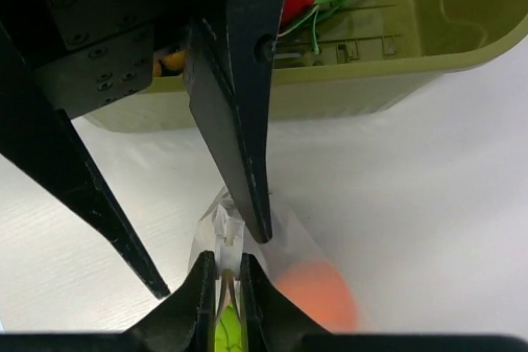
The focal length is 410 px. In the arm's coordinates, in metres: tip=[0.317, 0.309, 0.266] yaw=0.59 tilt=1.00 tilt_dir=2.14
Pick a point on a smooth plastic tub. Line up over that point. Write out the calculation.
Smooth plastic tub: at (442, 13)
Going straight down, the gripper lands at: (227, 261)
Offset right in the image ~ 0.201 m
Offset up in the image ~ 0.223 m
Image right, in the arm's axes = (cos(yaw), sin(yaw)) = (cos(0.59), sin(0.59)) = (0.831, 0.556)
Image up, in the arm's axes = (-sin(yaw), cos(yaw)) = (-0.556, 0.831)
Move = offset right * image right + offset up * image up = 0.201 * (0.831, 0.556) + 0.223 * (-0.556, 0.831) = (0.043, 0.297) m
Goal = tip + move = (0.317, 0.309) + (0.043, 0.297) = (0.360, 0.606) m
Length of the move = sqrt(0.043**2 + 0.297**2) = 0.300 m
Lined up to begin with (within 0.02 m)? 0.300 >= 0.02, so no
